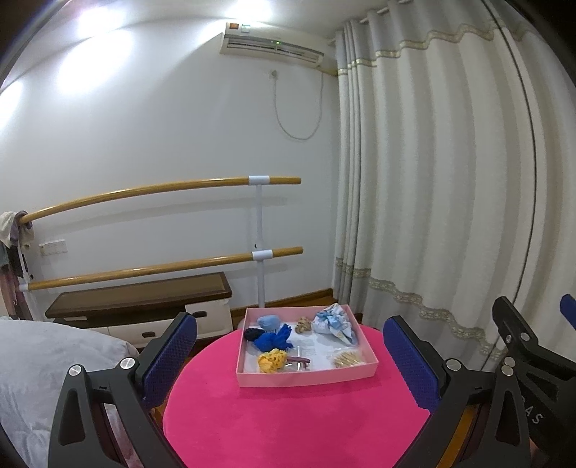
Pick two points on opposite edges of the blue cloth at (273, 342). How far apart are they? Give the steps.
Real size ≈ 8.7 cm
Opposite edges: (258, 349), (290, 335)
Apparent size = √((290 - 258)² + (349 - 335)²) = 35 px
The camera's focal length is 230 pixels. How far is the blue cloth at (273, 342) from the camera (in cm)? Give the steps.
Depth = focal length × real size / apparent size = 230 × 8.7 / 35 = 57.2 cm
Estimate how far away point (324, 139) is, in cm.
170.4
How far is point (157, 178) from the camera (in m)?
1.339
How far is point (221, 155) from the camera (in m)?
1.466
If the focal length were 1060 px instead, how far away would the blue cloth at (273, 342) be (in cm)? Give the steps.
Depth = focal length × real size / apparent size = 1060 × 8.7 / 35 = 263.5 cm
